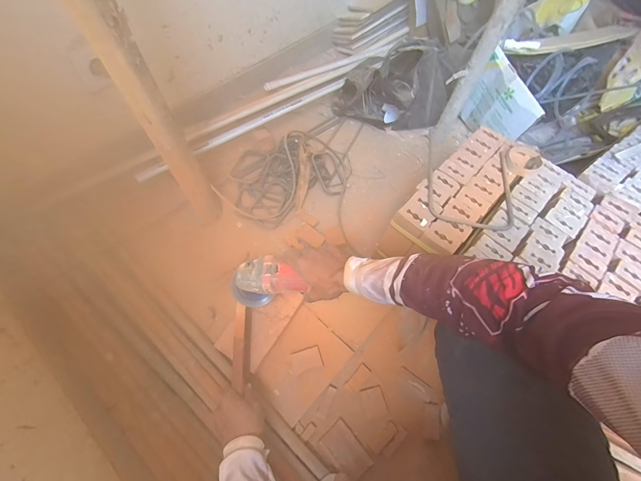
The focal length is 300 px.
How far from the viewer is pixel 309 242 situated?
2.535ft

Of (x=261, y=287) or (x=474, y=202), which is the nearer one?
(x=261, y=287)

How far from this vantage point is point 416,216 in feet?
1.899

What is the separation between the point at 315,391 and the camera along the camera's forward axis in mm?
631

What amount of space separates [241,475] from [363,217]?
0.612 metres

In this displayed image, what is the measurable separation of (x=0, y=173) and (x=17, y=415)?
0.481 meters

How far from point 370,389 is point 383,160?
0.635 meters

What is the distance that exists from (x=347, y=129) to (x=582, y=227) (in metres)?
0.662

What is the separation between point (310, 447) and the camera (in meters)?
0.582

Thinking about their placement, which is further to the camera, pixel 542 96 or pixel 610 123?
pixel 610 123

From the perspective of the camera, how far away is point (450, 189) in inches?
24.18

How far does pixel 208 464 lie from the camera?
54.0 cm

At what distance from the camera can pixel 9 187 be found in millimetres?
617

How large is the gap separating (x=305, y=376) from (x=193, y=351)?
241 mm

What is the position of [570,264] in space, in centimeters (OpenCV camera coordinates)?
(46.4, 4.5, 56.5)

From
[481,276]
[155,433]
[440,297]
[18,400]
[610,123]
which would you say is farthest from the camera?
[610,123]

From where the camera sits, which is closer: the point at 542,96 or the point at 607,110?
the point at 542,96

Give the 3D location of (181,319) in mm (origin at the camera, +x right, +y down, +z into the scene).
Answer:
(-305, 173, 658)

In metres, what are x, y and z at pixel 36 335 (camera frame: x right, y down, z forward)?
(-0.527, 0.177, 0.555)

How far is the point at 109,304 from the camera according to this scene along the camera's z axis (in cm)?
63.7

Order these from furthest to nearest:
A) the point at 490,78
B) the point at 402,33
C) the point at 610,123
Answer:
1. the point at 402,33
2. the point at 610,123
3. the point at 490,78

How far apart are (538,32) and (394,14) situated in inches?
18.95

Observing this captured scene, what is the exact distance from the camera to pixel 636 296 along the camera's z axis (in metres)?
0.548
